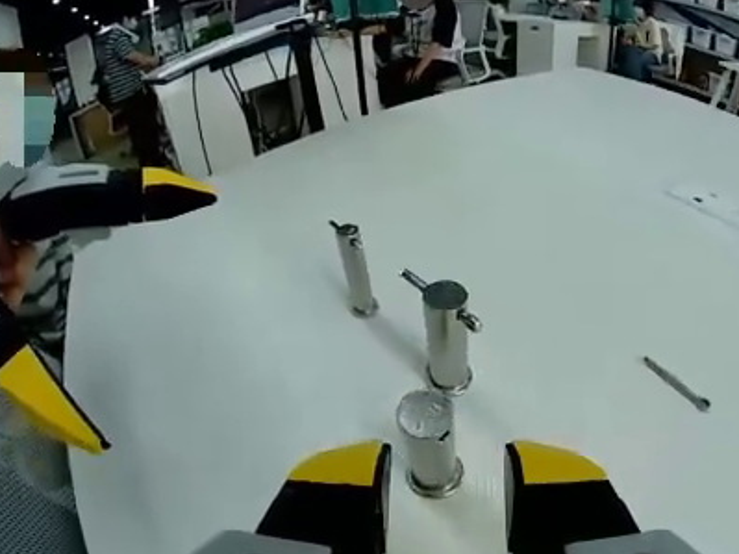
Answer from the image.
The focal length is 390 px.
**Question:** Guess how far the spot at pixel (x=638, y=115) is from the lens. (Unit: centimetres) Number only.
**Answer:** 50.9

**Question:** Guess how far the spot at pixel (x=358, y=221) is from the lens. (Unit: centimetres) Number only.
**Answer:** 34.2

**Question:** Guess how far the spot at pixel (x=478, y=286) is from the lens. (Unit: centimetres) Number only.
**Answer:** 25.6

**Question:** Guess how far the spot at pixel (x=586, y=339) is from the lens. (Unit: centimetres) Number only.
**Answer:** 20.5

